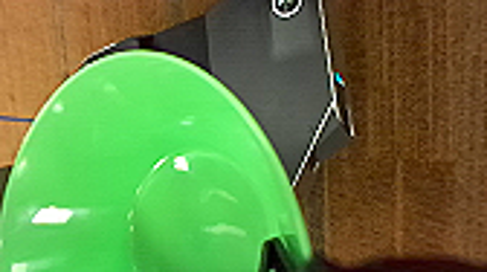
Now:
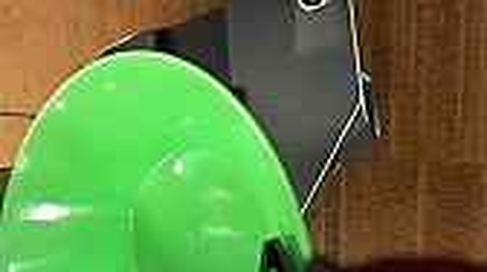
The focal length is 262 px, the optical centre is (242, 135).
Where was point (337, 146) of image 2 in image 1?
[311, 145]
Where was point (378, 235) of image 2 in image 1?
[360, 233]
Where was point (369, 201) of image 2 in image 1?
[351, 200]
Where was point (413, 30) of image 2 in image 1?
[385, 36]
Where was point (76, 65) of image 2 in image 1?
[62, 73]
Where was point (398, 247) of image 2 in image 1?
[380, 244]
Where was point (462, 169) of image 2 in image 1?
[436, 166]
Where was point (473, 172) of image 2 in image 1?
[447, 169]
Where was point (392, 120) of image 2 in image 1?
[369, 120]
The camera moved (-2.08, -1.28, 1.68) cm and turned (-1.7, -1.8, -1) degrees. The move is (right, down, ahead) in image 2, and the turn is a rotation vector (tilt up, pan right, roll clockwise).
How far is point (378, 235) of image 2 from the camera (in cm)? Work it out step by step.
In image 1: (360, 233)
Lens distortion: small
Without the rotation = (360, 233) rotated by (1.7, 1.8, 1) degrees = (367, 228)
Parallax in x = 367 - 378 = -11 px
Pixels from centre = 367 - 242 = 125 px
Depth = (focal length × move right - pixels from centre × move ahead) / parallax = (262 × (-2.08) - 125 × 1.68) / (-11) = (-544.96 - 210) / (-11) = -754.96 / (-11) = 68.6 cm
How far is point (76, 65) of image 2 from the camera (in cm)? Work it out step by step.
In image 1: (62, 73)
Lens distortion: small
Without the rotation = (62, 73) rotated by (1.7, 1.8, 1) degrees = (74, 63)
Parallax in x = 74 - 76 = -2 px, too small to triangulate
Depth ≈ 113.4 cm
